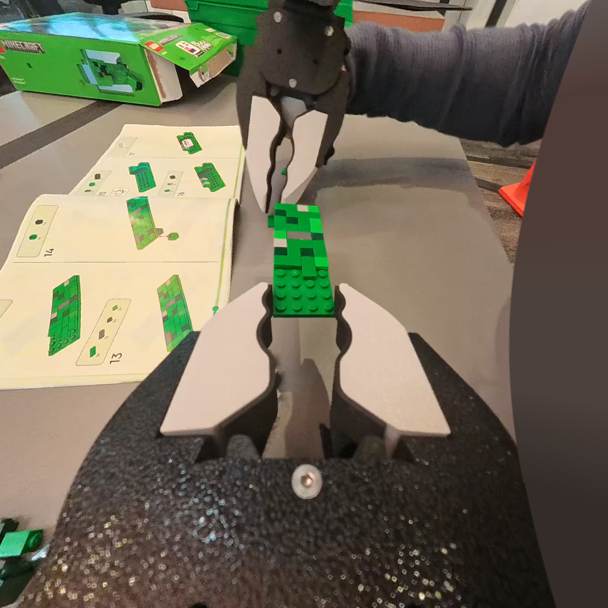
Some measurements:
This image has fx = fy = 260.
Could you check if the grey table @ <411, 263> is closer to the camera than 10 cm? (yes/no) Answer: No.
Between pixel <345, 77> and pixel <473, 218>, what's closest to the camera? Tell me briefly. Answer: Looks like pixel <345, 77>.
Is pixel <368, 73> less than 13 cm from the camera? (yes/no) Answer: No.
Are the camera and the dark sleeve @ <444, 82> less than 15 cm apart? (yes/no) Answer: No.
